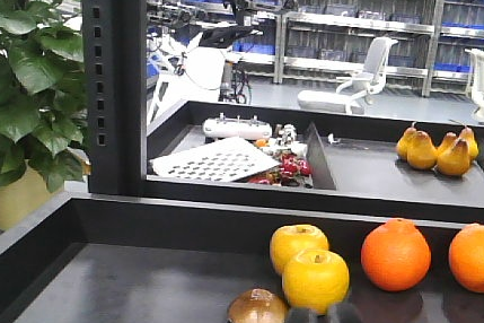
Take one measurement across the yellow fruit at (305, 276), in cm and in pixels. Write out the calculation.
Real size: about 7.8 cm
Opposite edges: (283, 270), (347, 289)
Size in the image = sqrt((347 - 283)^2 + (289 - 270)^2) = 67 px
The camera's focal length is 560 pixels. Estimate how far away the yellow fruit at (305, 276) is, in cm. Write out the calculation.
Distance = focal length * real size / size in the image = 560 * 7.8 / 67 = 65.2 cm
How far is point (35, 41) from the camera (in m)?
1.84
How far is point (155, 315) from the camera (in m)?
0.63
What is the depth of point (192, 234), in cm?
80.0
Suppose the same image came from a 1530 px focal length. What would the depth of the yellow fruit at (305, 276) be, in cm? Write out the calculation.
Distance = focal length * real size / size in the image = 1530 * 7.8 / 67 = 178.1 cm
